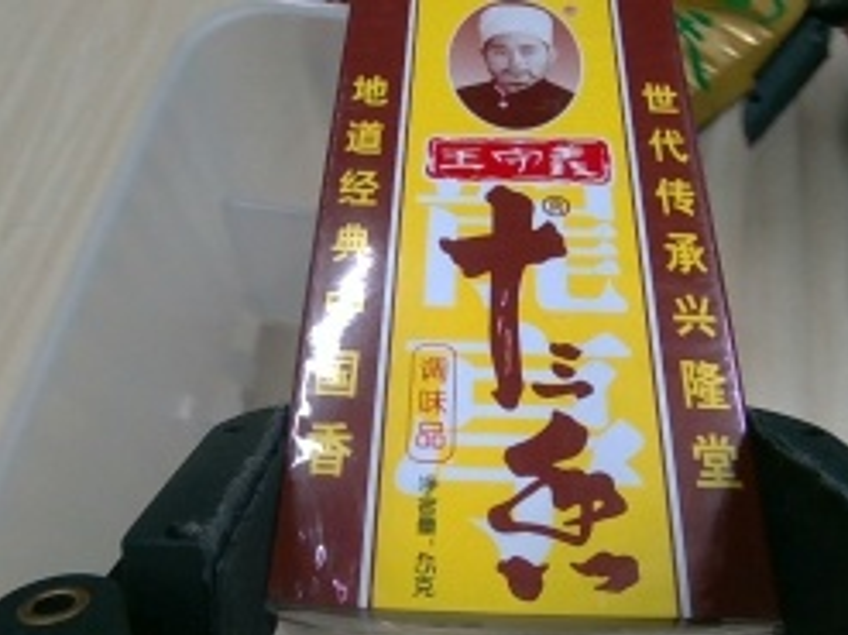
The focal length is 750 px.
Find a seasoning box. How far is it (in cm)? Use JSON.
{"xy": [520, 506], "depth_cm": 8.6}
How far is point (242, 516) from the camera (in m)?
0.074
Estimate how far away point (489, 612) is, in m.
0.081
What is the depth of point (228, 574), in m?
0.070
